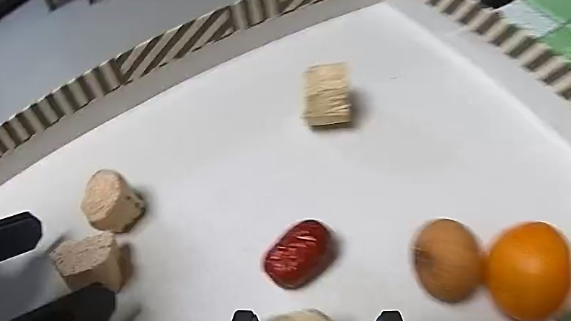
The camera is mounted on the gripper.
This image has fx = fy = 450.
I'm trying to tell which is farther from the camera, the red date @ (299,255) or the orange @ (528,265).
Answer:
red date
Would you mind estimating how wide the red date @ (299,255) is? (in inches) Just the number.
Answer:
1.1
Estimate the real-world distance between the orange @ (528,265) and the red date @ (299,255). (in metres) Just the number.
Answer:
0.081
